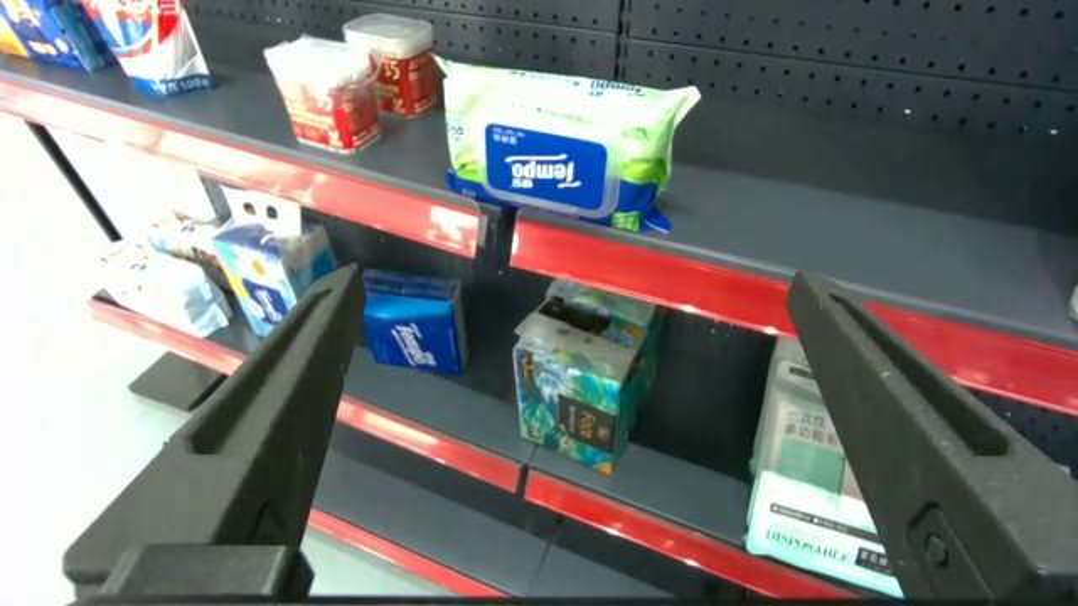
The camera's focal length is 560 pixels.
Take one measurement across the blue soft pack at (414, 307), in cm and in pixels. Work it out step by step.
Real size ≈ 13.2 cm
Opposite edges: (414, 275), (414, 367)
Size in pixels = 367 − 275 = 92 px
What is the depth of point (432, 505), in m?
0.97
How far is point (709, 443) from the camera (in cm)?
73.2
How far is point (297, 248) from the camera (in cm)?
72.0
